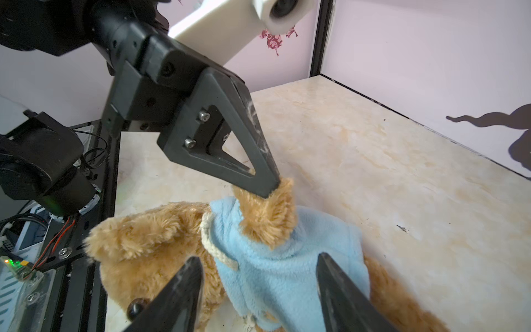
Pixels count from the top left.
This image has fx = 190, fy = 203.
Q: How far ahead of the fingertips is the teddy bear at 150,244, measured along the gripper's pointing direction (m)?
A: About 0.045 m
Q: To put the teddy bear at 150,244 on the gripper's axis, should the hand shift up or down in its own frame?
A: Down
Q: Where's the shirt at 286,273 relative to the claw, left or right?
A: Right
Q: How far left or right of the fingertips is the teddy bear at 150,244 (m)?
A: Left: 0.086 m
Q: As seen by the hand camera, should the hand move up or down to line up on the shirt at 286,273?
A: Down
